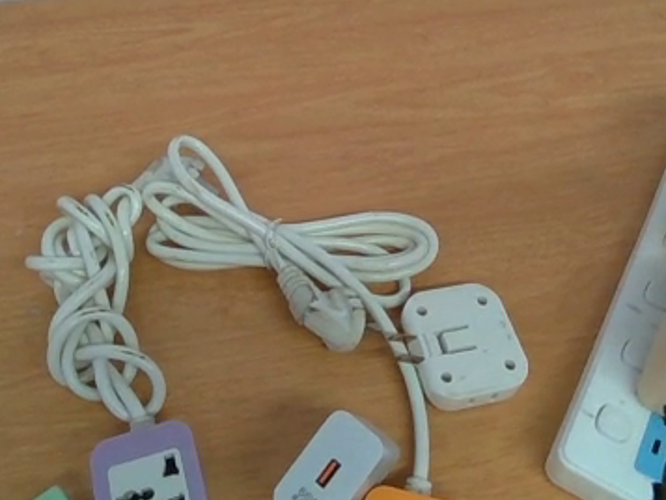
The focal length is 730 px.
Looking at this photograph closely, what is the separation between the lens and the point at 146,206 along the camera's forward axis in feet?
1.494

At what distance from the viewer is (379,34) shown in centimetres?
56.7

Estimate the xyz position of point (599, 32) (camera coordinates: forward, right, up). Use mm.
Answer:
(577, 213, 174)

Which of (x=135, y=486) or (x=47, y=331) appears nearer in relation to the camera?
(x=135, y=486)

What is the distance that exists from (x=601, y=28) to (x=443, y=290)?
0.981 feet

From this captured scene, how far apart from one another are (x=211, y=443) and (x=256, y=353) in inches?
2.14

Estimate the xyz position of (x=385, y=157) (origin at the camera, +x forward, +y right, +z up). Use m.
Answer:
(0.495, 0.035, 0.063)

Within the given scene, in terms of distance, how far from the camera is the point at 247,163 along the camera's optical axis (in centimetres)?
48.8

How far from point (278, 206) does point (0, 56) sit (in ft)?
0.862

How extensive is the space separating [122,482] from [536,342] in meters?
0.232

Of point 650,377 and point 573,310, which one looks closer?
point 650,377

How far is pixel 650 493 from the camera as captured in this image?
0.346m

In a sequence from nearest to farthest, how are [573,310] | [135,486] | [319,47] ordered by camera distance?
1. [135,486]
2. [573,310]
3. [319,47]

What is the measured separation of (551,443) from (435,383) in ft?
0.219

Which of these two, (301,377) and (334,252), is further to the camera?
(334,252)

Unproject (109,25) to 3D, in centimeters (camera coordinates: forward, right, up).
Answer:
(56.7, -18.0, 18.1)

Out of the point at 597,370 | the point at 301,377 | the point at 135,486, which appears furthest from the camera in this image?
the point at 301,377

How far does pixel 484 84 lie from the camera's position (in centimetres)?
53.7

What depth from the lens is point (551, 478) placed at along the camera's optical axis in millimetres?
373

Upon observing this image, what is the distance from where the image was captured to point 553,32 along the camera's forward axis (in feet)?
1.887

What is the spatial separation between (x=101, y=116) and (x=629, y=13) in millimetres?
427

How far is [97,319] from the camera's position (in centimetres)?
38.2

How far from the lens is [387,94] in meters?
0.530
